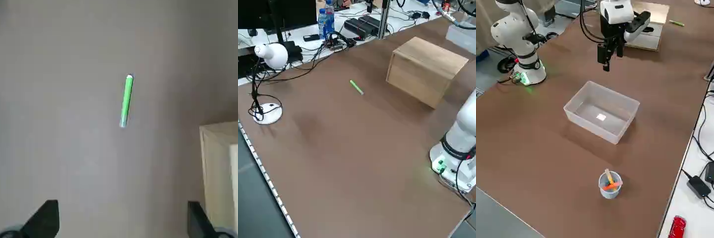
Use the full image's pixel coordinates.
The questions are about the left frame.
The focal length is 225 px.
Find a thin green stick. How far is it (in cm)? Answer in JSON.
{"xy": [126, 101], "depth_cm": 57.5}
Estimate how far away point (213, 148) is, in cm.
48.2
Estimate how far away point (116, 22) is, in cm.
54.2
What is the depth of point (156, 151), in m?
0.60
